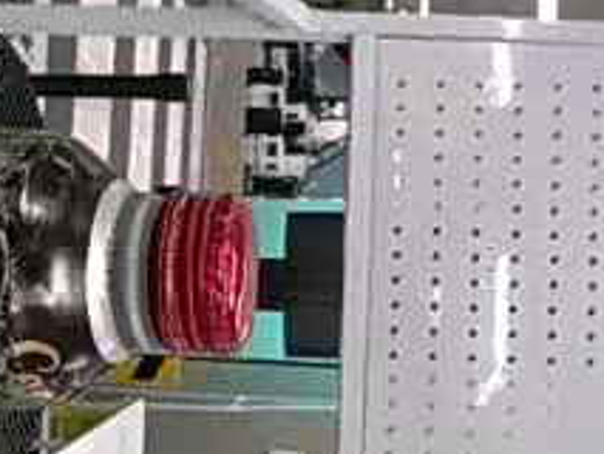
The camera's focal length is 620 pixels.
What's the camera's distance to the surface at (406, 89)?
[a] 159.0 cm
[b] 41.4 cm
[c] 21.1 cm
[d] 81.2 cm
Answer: [b] 41.4 cm
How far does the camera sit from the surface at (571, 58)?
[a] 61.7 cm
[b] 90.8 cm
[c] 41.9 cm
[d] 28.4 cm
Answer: [c] 41.9 cm
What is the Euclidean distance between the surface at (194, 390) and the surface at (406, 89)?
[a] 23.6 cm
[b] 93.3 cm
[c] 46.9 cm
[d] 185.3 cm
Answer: [d] 185.3 cm
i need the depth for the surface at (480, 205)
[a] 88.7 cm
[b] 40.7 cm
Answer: [b] 40.7 cm
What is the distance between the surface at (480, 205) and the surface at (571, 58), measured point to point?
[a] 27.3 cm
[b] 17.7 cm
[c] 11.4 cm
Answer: [c] 11.4 cm
